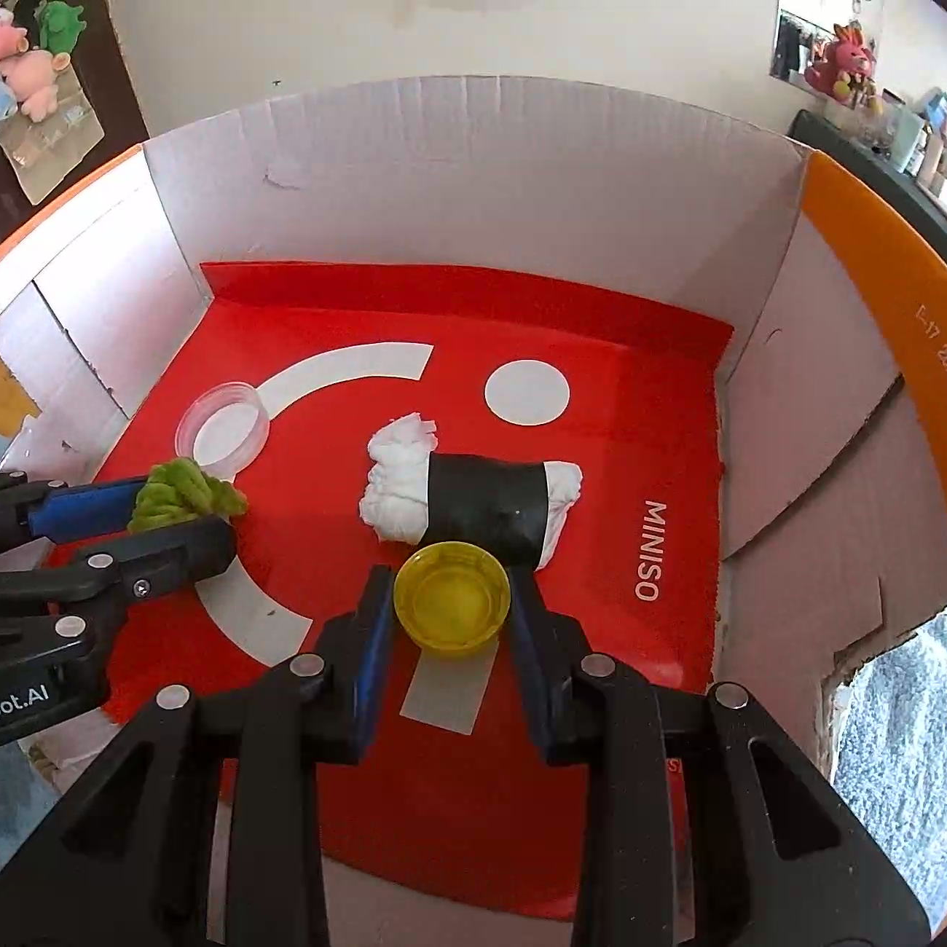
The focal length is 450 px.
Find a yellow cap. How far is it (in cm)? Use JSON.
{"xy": [452, 602], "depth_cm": 11.9}
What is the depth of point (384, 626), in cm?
9.6
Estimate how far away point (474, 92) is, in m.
0.111
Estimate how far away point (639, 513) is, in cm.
13.8
